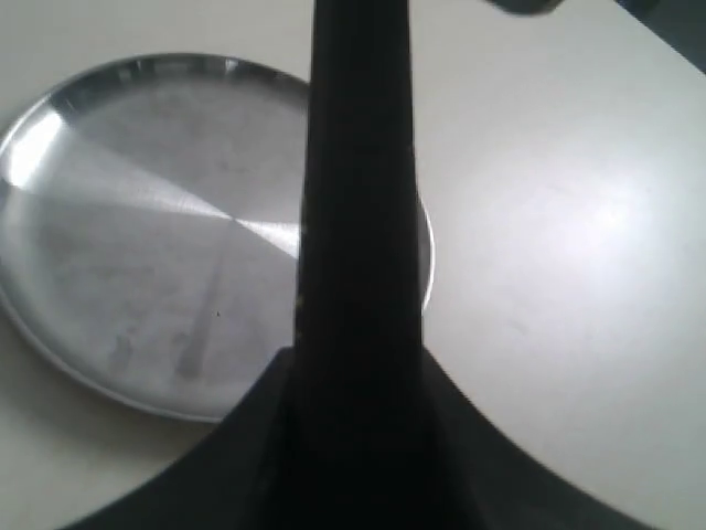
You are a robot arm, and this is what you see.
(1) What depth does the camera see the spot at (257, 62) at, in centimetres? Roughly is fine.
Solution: 43cm.
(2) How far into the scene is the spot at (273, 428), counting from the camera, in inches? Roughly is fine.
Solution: 3in.
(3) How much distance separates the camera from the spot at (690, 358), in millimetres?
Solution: 400mm.
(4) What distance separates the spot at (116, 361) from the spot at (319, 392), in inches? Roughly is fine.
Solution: 8in.
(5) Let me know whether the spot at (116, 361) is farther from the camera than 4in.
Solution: Yes.
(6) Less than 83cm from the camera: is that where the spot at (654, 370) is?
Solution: Yes.
